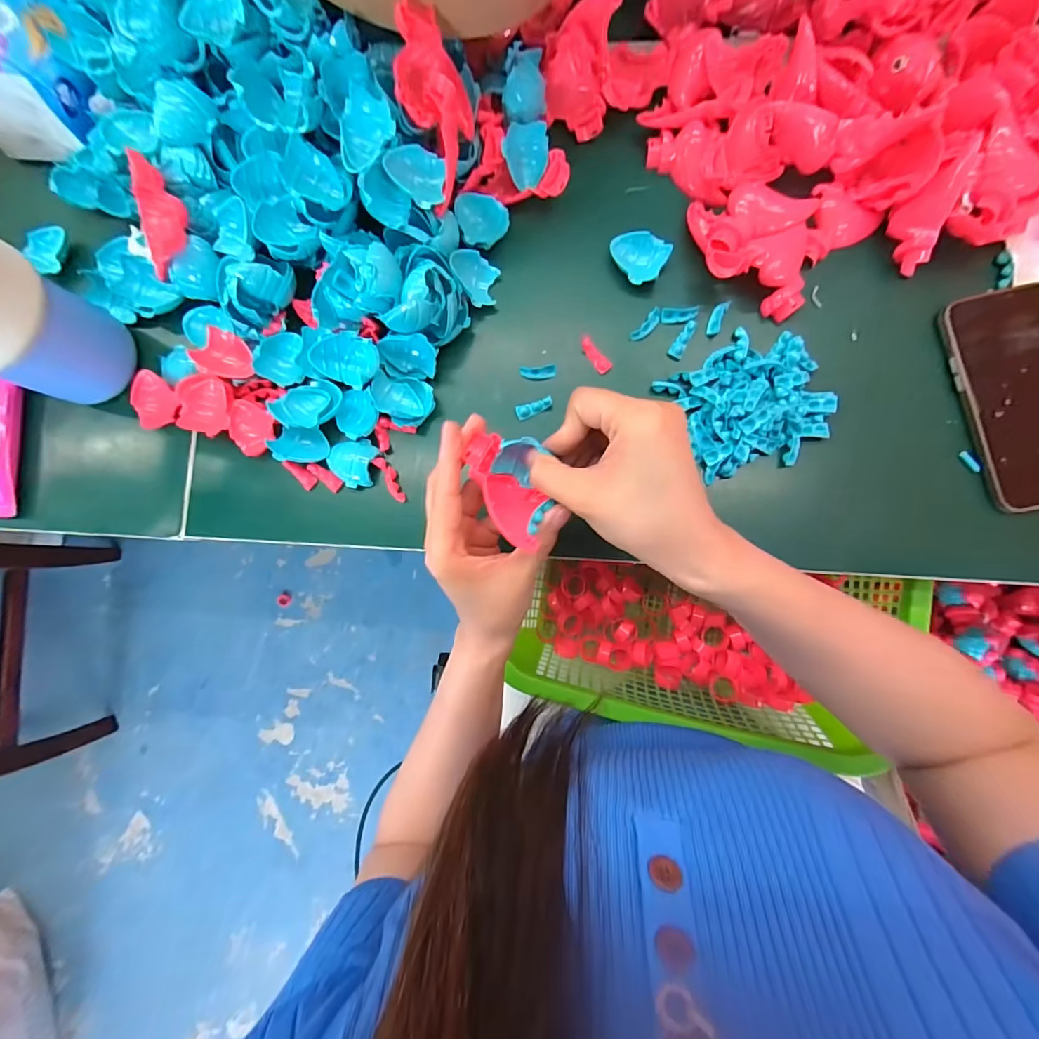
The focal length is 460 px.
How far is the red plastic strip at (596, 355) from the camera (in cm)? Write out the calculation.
Edge pixels: (581, 338), (609, 371)
Physical size ≈ 3.4 cm
Size in pixels = √((609 - 581)² + (371 - 338)²) = 43 px
Depth = focal length · physical size / size in pixels = 460 · 3.4 / 43 = 36.4 cm
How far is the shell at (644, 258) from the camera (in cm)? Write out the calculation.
Edge pixels: (608, 249), (673, 249)
Physical size ≈ 5.1 cm
Size in pixels = 673 - 608 = 65 px
Depth = focal length · physical size / size in pixels = 460 · 5.1 / 65 = 36.1 cm
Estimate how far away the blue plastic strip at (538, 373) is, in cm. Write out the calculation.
Edge pixels: (519, 374), (556, 371)
Physical size ≈ 3.0 cm
Size in pixels = √((556 - 519)² + (374 - 371)²) = 37 px
Depth = focal length · physical size / size in pixels = 460 · 3.0 / 37 = 37.3 cm
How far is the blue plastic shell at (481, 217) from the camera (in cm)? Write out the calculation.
Edge pixels: (480, 193), (480, 249)
Physical size ≈ 4.4 cm
Size in pixels = 249 - 193 = 56 px
Depth = focal length · physical size / size in pixels = 460 · 4.4 / 56 = 36.1 cm
